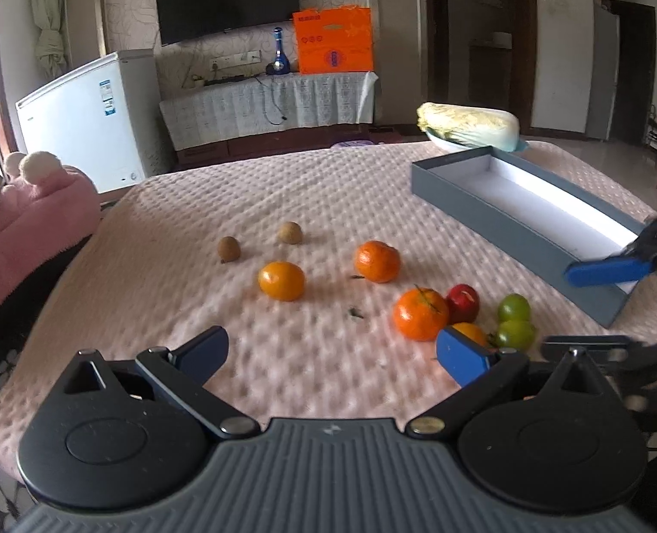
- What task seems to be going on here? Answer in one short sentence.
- The gripper seems to be about to pick up or sort small fruits, perhaps into the open box.
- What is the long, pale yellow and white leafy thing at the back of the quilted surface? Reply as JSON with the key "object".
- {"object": "napa cabbage"}
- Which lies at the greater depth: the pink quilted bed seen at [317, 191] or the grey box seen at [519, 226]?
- the pink quilted bed
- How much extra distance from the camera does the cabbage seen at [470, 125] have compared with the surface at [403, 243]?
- 17.2 centimeters
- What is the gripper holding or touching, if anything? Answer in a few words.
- Nothing clearly held; fruit is nearby
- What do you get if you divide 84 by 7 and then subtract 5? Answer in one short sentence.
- You get 7, because 84 divided by 7 is 12 and 12 minus 5 is 7.
